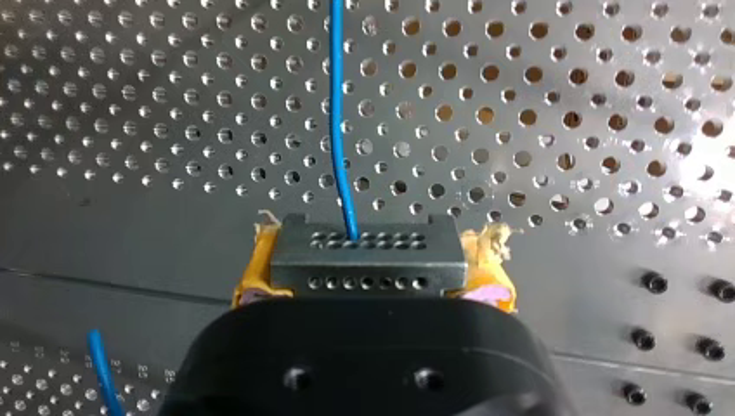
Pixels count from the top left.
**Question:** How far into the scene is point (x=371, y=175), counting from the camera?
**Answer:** 0.275m.

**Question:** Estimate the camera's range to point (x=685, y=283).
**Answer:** 0.249m.

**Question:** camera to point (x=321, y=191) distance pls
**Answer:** 0.283m.

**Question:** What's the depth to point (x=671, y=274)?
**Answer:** 0.250m.

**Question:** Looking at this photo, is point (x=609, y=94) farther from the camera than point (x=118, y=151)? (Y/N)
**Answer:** N.

